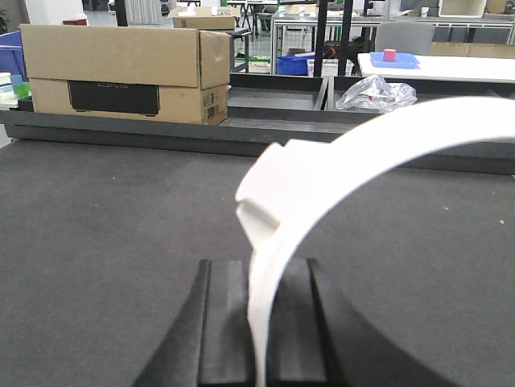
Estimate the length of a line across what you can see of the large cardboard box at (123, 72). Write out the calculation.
True size ≈ 21.1 cm
Edge pixels: (122, 117), (126, 27)
Apparent size = √((126 - 122)² + (117 - 27)²) = 90 px
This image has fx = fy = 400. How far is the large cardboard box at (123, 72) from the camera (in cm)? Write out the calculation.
Distance from the camera = focal length × true size / apparent size = 400 × 21.1 / 90 = 93.8 cm
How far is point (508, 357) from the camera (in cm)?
47.2
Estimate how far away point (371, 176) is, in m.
0.09
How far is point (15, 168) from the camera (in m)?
0.91
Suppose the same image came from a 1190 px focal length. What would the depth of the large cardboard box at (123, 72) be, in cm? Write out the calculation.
Distance from the camera = focal length × true size / apparent size = 1190 × 21.1 / 90 = 279.0 cm
